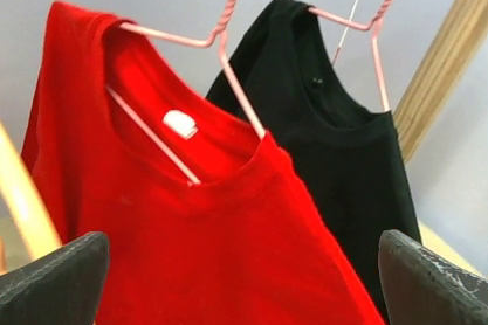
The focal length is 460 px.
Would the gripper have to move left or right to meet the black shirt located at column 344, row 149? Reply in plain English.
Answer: Right, as far as I can tell.
